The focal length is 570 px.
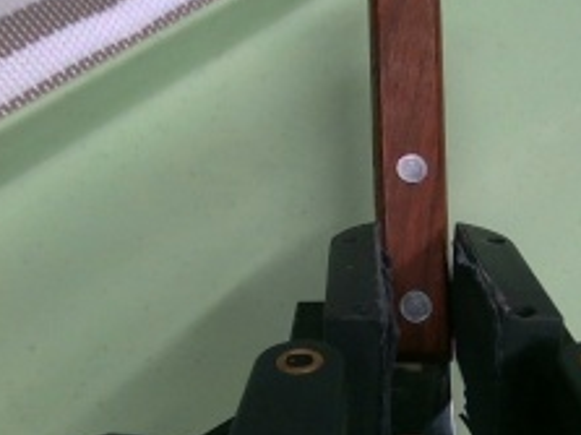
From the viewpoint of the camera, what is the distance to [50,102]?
0.443ft

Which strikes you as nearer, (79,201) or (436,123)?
(436,123)

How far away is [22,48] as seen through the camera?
15.5cm

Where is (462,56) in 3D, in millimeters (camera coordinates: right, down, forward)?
(50, -47, 161)

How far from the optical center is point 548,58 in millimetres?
163

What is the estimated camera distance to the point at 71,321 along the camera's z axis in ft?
0.407

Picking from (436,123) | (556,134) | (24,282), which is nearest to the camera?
(436,123)

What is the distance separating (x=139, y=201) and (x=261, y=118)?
3.7cm

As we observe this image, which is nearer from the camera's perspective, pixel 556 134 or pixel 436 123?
pixel 436 123

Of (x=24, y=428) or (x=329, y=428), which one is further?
(x=24, y=428)

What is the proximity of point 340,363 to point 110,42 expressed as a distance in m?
0.121

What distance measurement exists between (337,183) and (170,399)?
62 millimetres

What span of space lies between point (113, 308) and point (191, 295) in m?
0.016

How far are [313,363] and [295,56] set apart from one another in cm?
10.7

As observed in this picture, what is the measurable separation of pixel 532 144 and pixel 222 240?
0.286 feet

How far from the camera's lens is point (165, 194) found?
13.7 cm

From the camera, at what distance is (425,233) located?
3.66 inches

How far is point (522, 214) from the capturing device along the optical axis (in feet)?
0.458

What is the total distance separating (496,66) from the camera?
16.0 centimetres

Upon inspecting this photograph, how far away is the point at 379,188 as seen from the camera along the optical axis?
96mm

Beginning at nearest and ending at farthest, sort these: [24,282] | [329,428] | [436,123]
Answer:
[329,428], [436,123], [24,282]

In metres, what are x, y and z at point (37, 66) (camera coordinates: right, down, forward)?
(-0.063, -0.038, 0.153)

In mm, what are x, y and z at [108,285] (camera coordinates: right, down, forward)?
(-39, 15, 128)
